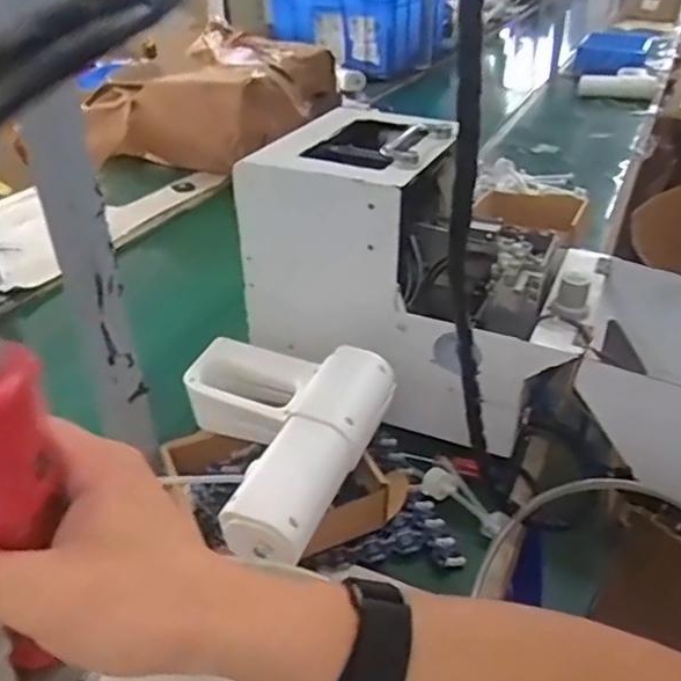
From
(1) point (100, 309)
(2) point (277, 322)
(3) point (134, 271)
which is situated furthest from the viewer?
(3) point (134, 271)

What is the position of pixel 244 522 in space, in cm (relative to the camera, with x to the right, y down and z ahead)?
(-6.8, 13.0, 48.0)

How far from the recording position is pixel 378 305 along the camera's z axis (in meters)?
0.652

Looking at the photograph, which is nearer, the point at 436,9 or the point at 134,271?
the point at 134,271

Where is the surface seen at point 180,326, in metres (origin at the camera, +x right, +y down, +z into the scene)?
(-0.314, -0.028, 1.331)

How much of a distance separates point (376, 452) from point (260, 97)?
3.041ft

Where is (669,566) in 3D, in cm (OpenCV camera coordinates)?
(37.1, 25.5, 74.1)

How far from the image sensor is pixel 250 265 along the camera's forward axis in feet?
2.261

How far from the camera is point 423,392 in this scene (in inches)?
26.69

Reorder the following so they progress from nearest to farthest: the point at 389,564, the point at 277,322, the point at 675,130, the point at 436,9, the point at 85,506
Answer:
the point at 85,506
the point at 389,564
the point at 277,322
the point at 675,130
the point at 436,9

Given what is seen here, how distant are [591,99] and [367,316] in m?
1.927

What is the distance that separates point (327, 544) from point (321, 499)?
9.5 cm

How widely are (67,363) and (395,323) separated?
0.953ft

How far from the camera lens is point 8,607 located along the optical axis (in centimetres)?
22.7

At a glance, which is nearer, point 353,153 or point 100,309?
point 100,309

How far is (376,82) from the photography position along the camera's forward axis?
83.38 inches

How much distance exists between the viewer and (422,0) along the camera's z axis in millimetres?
2249

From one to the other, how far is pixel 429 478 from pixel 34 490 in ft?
1.519

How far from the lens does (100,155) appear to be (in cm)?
147.7

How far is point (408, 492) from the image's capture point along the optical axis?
636 millimetres

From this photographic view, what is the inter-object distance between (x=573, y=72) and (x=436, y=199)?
192.1cm

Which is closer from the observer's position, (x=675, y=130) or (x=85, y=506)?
(x=85, y=506)

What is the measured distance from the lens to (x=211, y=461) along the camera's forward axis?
25.44 inches
